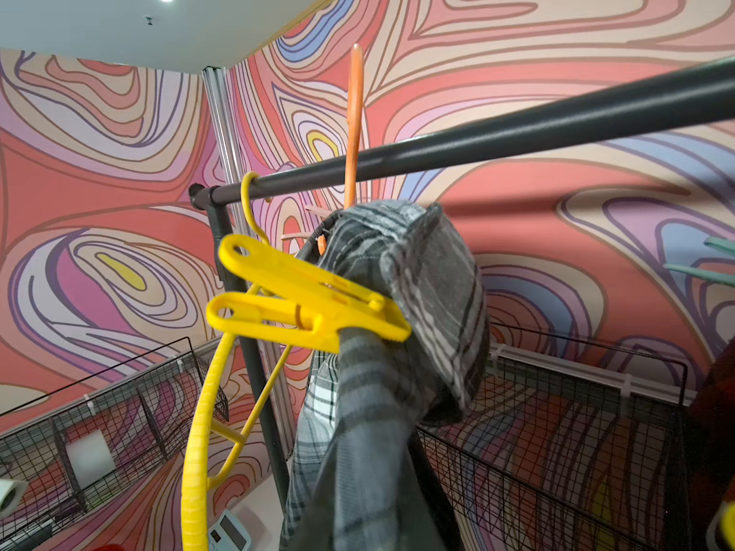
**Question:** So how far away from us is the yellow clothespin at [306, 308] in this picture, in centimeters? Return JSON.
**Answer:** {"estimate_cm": 8.3}

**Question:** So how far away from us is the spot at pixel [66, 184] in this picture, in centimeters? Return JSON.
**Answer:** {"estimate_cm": 55.9}

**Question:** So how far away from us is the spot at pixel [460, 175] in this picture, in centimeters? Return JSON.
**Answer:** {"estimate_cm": 43.2}

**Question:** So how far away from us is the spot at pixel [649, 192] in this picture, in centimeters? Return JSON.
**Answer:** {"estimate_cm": 30.7}

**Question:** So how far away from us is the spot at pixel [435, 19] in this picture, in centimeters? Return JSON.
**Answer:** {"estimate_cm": 41.0}

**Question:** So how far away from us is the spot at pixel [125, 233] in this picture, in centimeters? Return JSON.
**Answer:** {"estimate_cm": 62.7}

